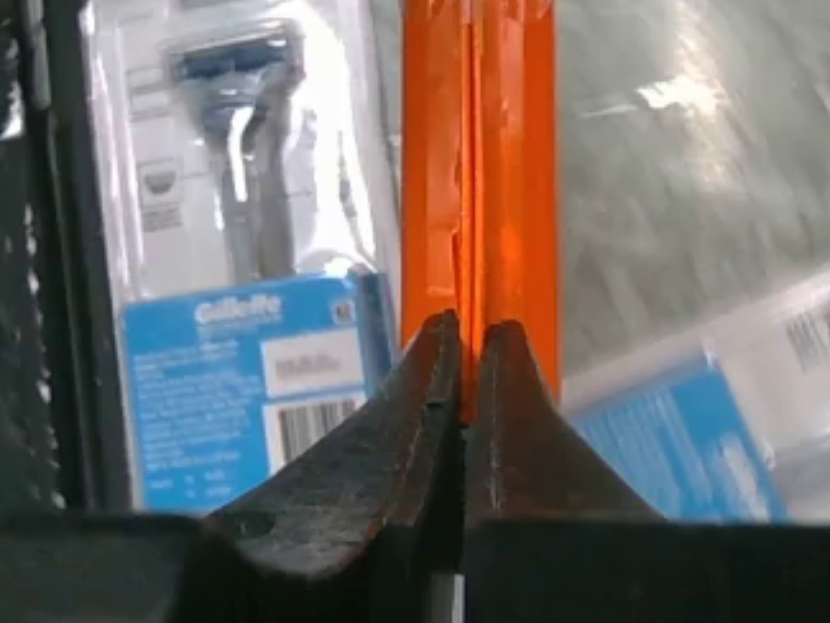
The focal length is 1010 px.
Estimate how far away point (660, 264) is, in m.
0.335
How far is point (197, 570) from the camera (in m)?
0.035
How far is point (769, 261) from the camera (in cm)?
33.1
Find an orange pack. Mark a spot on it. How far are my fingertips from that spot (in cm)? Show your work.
Where the fingertips would meet: pixel (474, 341), depth ≈ 14.9 cm
Orange pack: pixel (481, 113), depth ≈ 14.4 cm
Ahead = object depth − fingertip depth = 14.4 − 14.9 = -0.5 cm
Right of the fingertips ≈ 0.1 cm
Down from the fingertips ≈ -3.3 cm
Distance = √(ahead² + right² + down²) = √((-0.5)² + 0.1² + (-3.3)²) = 3.3 cm
